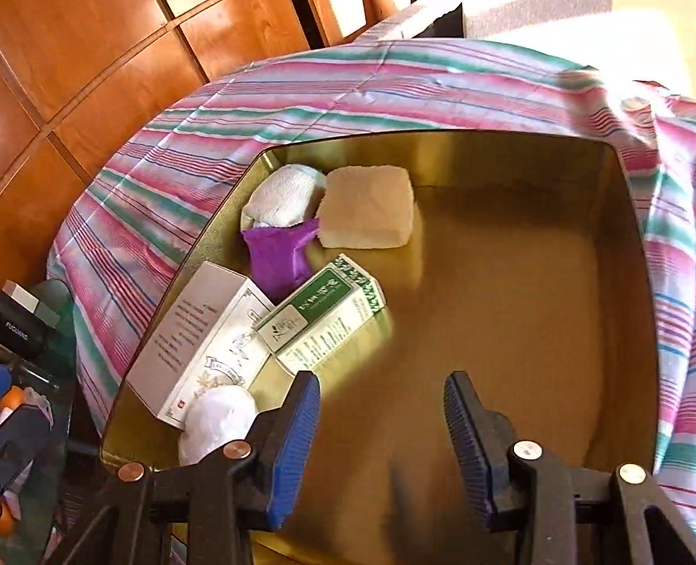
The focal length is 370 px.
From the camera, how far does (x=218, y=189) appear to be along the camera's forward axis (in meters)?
0.380

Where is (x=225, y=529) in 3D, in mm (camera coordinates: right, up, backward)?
(-24, -45, -53)

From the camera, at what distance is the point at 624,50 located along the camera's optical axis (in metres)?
0.503

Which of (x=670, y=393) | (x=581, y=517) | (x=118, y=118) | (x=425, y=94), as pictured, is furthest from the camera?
(x=118, y=118)

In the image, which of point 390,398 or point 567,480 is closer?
point 567,480

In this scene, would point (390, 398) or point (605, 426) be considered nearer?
point (605, 426)

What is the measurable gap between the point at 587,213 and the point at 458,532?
0.217 m

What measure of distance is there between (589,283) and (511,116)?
19.1 centimetres

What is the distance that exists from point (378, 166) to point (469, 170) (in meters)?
0.066

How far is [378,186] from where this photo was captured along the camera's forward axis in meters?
0.243

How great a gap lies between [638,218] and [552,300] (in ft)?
0.236

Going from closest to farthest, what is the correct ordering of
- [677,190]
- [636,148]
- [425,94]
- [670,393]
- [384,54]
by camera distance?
[670,393]
[677,190]
[636,148]
[425,94]
[384,54]

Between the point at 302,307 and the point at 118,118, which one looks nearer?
the point at 302,307

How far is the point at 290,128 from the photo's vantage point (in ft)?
1.326

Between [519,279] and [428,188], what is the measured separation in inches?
4.16

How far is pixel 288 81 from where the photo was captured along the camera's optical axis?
49.4 centimetres

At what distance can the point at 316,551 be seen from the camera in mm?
157

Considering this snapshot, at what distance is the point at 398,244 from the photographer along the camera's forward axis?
9.43 inches

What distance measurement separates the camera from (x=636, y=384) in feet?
0.403

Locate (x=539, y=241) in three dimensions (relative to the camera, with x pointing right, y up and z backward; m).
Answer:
(0.125, 0.027, -0.215)

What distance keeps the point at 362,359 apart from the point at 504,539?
13.0 cm

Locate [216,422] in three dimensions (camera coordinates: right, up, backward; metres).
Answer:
(-0.069, -0.072, -0.171)

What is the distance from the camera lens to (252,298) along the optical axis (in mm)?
208
